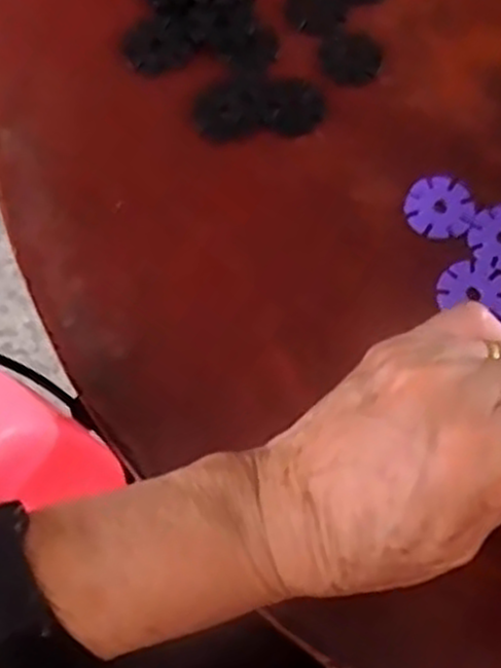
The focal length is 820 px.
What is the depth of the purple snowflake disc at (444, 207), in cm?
37.6
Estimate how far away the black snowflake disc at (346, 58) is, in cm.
41.0
